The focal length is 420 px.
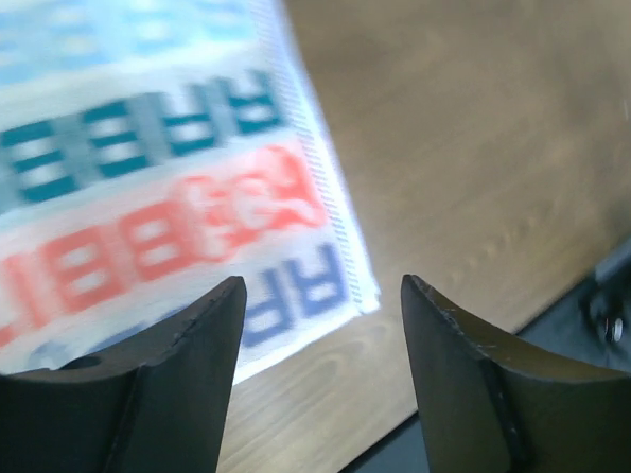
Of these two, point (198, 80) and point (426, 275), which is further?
point (426, 275)

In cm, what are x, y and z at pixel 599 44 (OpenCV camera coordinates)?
(26.7, -18.1, 38.1)

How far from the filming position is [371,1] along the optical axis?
0.978 feet

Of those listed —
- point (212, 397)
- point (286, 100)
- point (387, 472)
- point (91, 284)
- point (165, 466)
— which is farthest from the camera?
point (387, 472)

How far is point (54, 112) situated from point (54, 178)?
35mm

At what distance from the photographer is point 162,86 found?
0.24m

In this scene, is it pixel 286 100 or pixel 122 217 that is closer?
pixel 122 217

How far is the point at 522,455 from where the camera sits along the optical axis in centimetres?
6.5

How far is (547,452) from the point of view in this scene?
0.192 ft

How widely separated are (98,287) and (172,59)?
13.7 centimetres

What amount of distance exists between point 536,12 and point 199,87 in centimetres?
30.1

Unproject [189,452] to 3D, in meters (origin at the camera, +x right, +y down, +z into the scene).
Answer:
(-0.028, 0.048, 0.093)

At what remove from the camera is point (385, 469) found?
29.5 centimetres

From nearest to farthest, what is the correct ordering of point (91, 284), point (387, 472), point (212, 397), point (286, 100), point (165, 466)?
point (165, 466) → point (212, 397) → point (91, 284) → point (286, 100) → point (387, 472)

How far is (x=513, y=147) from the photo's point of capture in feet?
1.13

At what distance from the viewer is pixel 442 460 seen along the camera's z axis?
0.336 ft

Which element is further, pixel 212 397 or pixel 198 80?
pixel 198 80

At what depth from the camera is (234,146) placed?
25.3 centimetres

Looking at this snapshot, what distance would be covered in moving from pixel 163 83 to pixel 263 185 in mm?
81

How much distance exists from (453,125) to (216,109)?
0.18 metres

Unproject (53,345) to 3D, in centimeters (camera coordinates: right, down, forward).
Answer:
(-13.9, 5.7, 22.1)

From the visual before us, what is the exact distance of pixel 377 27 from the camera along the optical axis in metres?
0.30

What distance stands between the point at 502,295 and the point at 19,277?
0.33 m
